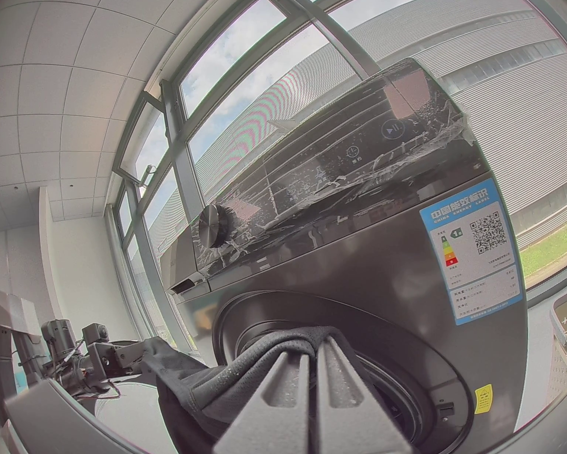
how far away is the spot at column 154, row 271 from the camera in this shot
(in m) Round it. ~2.28m
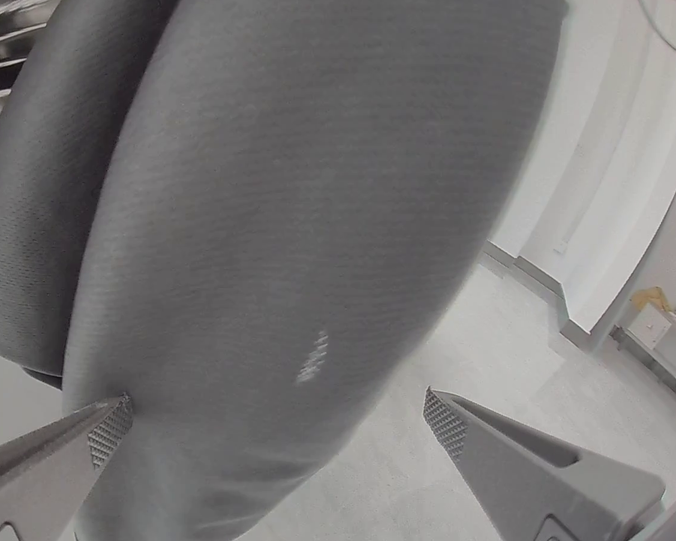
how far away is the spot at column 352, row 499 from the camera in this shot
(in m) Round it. ~0.42m
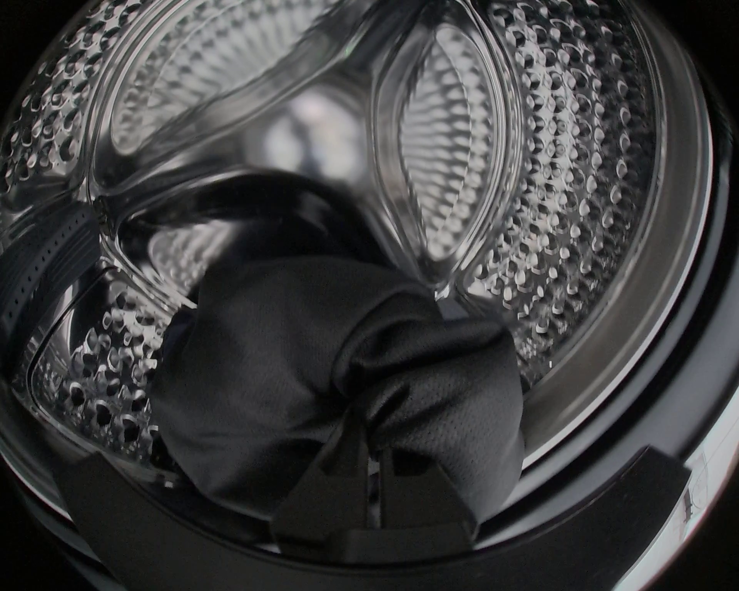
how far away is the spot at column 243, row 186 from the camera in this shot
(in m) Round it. ~0.14m
